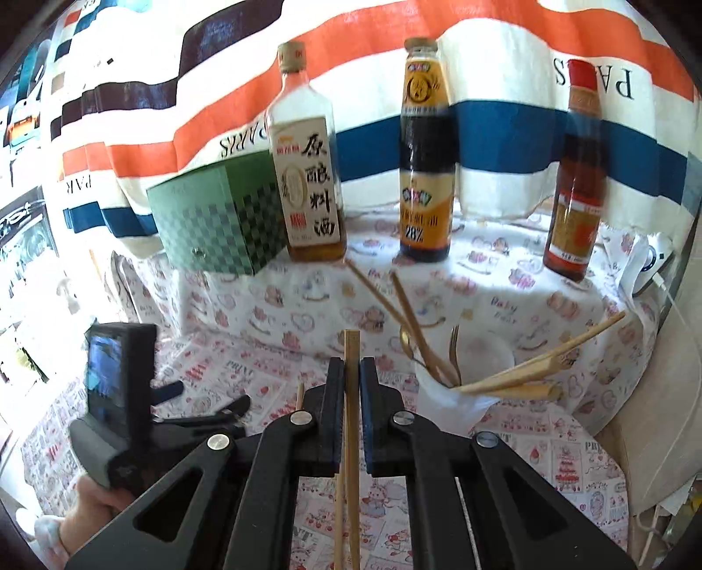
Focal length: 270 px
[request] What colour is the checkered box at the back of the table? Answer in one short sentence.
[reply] The checkered box is green.
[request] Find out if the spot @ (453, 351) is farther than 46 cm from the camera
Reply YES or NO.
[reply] NO
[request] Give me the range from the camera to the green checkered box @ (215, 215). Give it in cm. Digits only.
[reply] 26.4
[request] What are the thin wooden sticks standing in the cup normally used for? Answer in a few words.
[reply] Picking up food
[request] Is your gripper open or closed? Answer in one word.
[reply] Closed
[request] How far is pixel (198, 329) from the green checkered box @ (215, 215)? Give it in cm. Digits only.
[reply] 28.2
